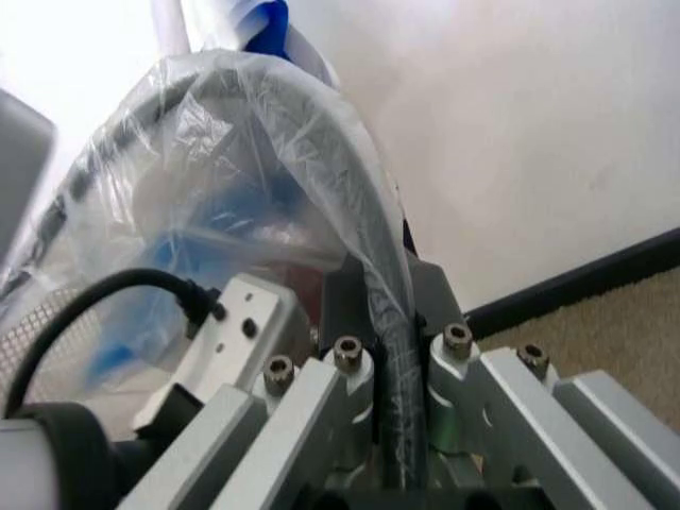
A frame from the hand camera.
Question: Give the pixel coordinates of the garbage bag.
Answer: 255,181

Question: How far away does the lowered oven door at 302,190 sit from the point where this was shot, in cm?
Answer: No lowered oven door in view.

Question: Tell me the distance between the point at 250,262 and the point at 610,101. In cm, please.
Answer: Roughly 41.3 cm.

